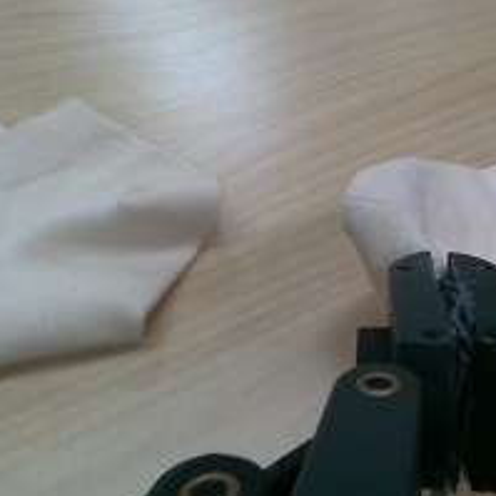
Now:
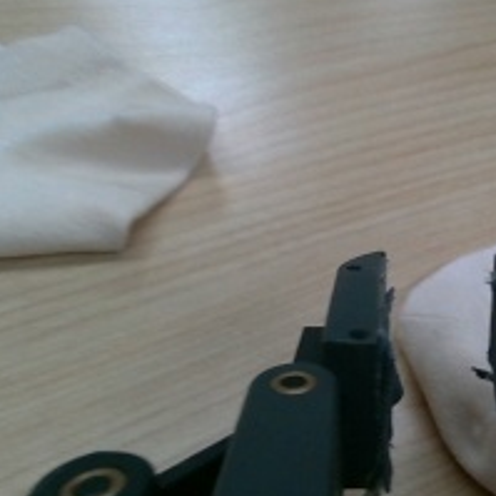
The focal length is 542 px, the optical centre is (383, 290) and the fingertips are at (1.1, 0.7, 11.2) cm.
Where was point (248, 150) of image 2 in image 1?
[257, 212]
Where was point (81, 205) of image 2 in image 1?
[94, 301]
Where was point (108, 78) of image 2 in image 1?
[111, 151]
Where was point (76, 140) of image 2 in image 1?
[83, 230]
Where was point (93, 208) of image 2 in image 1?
[106, 303]
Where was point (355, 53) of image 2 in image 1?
[359, 87]
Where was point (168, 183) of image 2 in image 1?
[179, 262]
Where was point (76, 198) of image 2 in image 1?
[88, 293]
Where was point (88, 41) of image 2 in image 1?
[88, 113]
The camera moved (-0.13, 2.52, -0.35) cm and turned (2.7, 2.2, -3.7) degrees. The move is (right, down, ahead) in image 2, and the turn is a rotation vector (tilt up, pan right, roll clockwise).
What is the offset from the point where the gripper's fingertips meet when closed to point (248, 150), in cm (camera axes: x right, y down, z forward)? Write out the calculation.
Match in image 1: (257, 212)
Lens distortion: small
Without the rotation = (257, 212) rotated by (-2.7, -2.2, 3.7) degrees = (240, 229)
Parallax in y = 229 - 150 = 79 px
Pixels from centre = 229 - 290 = -61 px
Depth = (focal length · move down - pixels from centre · move ahead) / parallax = (542 · 2.52 - (-61) · (-0.35)) / 79 = (1365.84 - 21.35) / 79 = 1344.49 / 79 = 17.0 cm
Right of the camera = (x - centre x) · depth / focal length = (248 - 383) · 17.0 / 542 = -4.2 cm
Down from the camera = (y - centre y) · depth / focal length = (150 - 290) · 17.0 / 542 = -4.4 cm
From the fingertips = (right, down, depth) - fingertips = (-4.2, -4.4, 17.0) - (1.1, 0.7, 11.2) = (-5.3, -5.1, 5.8) cm
Between the fingers? no
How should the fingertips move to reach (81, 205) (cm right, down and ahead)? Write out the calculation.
Match in image 1: (94, 301)
Lens distortion: small
Without the rotation = (94, 301) rotated by (-2.7, -2.2, 3.7) degrees = (65, 307)
Parallax in y = 307 - 205 = 102 px
Pixels from centre = 307 - 290 = 17 px
Depth = (focal length · move down - pixels from centre · move ahead) / parallax = (542 · 2.52 - 17 · (-0.35)) / 102 = (1365.84 - (-5.95)) / 102 = 1371.79 / 102 = 13.4 cm
Right of the camera = (x - centre x) · depth / focal length = (81 - 383) · 13.4 / 542 = -7.5 cm
Down from the camera = (y - centre y) · depth / focal length = (205 - 290) · 13.4 / 542 = -2.1 cm
From the fingertips = (right, down, depth) - fingertips = (-7.5, -2.1, 13.4) - (1.1, 0.7, 11.2) = (-8.6, -2.8, 2.2) cm
Between the fingers? no
